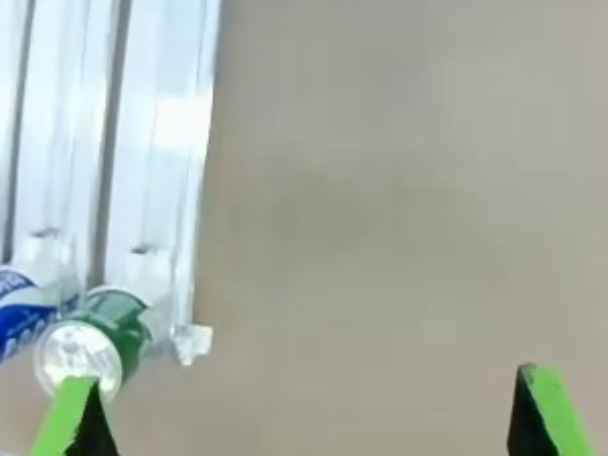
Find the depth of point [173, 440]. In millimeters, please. 549 mm.
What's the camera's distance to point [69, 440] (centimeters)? 11.4 cm.
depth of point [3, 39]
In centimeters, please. 50.6 cm.
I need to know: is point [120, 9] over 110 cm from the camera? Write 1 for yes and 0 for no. 0
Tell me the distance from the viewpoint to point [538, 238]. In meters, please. 0.502 m.
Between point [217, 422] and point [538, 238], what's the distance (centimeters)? 27.1 cm.
